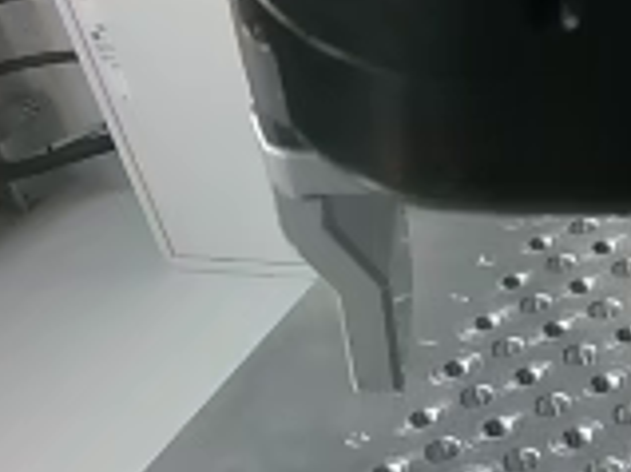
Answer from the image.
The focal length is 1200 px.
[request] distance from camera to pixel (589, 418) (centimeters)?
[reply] 27.3 cm, roughly.
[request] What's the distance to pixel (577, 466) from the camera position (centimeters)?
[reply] I'd estimate 26.1 cm.
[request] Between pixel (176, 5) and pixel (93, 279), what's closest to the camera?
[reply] Pixel (176, 5), it seems.
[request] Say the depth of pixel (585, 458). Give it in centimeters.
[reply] Around 26.2 cm.
